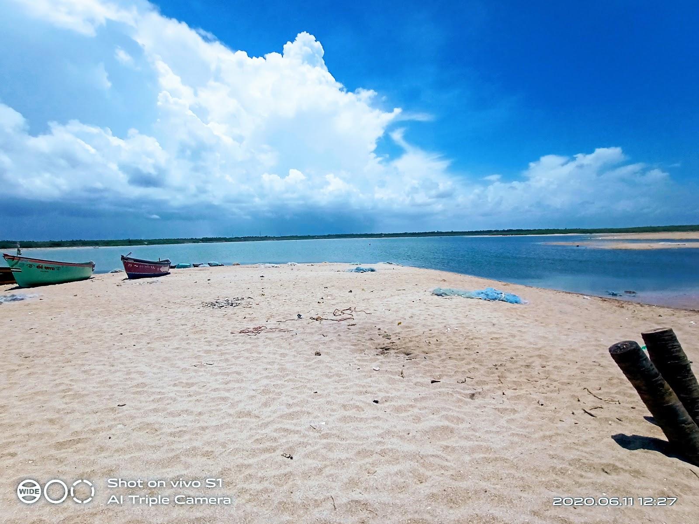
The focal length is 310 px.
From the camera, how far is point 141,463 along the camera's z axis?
3133 mm

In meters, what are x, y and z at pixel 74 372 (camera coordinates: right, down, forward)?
(-4.93, 1.97, 5.48)

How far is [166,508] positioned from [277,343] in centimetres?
422

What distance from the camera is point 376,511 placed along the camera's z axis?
2.58m

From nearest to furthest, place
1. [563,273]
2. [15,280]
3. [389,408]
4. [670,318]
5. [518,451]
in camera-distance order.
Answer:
[518,451]
[389,408]
[670,318]
[15,280]
[563,273]

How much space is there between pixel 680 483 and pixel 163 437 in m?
5.34

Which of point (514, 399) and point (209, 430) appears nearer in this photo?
point (209, 430)

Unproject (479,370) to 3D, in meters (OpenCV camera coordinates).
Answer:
(2.36, 1.97, 5.54)

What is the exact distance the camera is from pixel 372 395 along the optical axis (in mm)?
4613

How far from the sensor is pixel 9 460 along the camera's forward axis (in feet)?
10.3

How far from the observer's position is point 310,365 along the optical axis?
18.7 feet

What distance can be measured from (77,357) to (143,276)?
17.6 m

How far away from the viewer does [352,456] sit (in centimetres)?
325

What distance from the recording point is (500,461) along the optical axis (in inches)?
126

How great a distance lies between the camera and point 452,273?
23016 mm

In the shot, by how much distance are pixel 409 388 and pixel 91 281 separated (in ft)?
79.2

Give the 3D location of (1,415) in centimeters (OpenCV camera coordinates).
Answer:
(-459, 202, 405)

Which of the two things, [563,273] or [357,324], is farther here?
[563,273]

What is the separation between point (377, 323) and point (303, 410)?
414 centimetres

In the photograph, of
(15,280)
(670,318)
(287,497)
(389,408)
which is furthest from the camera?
(15,280)

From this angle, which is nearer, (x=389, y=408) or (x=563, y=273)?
(x=389, y=408)

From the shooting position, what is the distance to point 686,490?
9.20 feet

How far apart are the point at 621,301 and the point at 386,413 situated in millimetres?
14129
